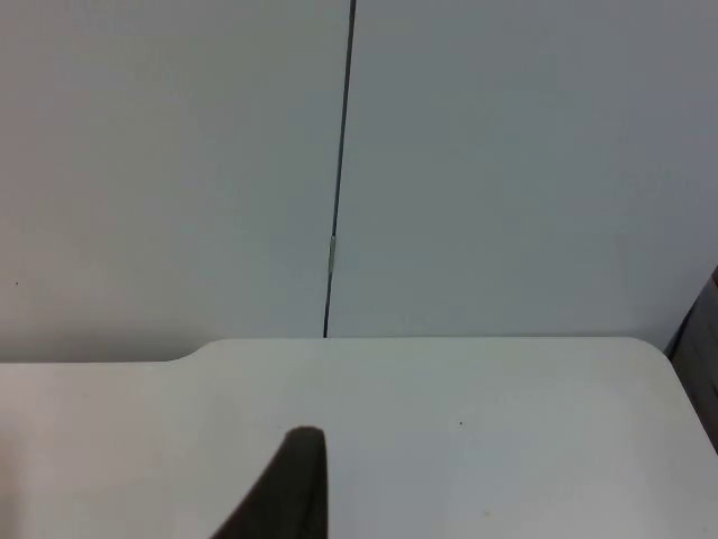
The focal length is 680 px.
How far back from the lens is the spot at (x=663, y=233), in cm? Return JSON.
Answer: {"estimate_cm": 68}
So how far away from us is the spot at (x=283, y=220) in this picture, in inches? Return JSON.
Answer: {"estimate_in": 25}
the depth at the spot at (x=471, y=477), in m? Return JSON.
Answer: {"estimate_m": 0.63}
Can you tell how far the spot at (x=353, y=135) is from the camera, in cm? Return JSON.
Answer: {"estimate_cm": 57}
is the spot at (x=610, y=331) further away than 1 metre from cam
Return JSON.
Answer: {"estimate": false}
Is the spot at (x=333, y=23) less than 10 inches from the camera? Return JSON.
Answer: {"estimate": false}
